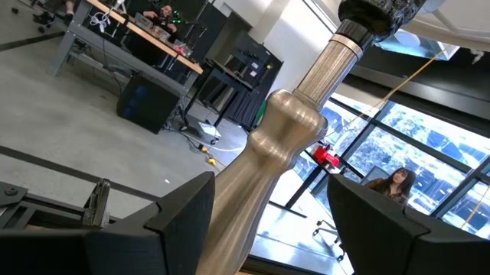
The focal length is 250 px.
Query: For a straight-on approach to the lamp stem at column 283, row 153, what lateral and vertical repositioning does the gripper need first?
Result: 1.0 centimeters right, 0.1 centimeters up
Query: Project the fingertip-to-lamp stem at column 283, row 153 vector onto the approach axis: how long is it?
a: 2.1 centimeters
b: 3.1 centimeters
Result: b
